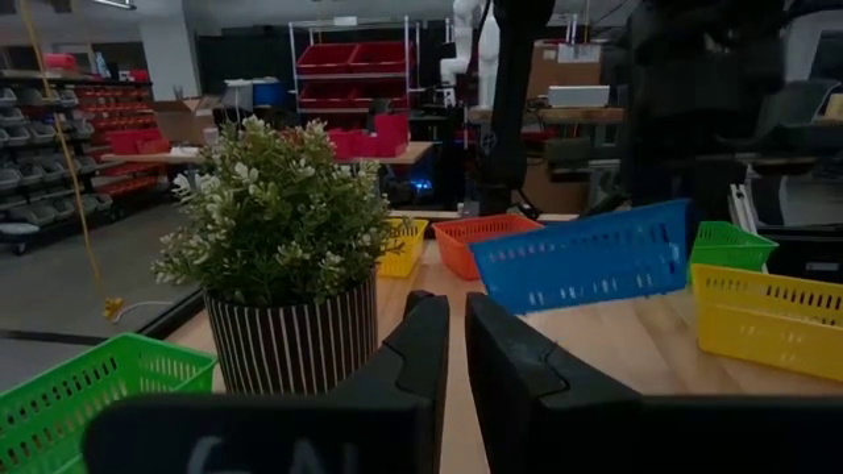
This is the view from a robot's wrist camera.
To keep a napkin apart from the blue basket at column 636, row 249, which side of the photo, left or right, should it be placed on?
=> left
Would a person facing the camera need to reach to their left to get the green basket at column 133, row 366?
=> no
